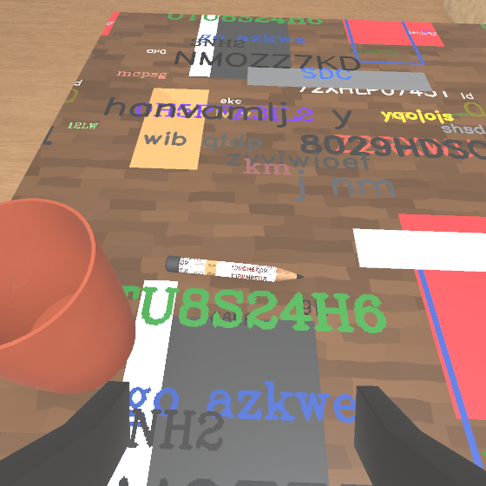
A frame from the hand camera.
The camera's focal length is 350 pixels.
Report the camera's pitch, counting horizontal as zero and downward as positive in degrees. ~56°
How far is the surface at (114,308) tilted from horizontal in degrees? ~89°
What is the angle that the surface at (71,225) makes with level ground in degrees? ~90°
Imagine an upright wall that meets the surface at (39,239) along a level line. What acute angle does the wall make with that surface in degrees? ~1°
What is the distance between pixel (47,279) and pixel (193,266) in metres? ~0.082 m
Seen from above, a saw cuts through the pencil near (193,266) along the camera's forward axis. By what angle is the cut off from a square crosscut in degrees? ~6°
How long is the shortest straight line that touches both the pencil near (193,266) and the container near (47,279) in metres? ~0.031 m
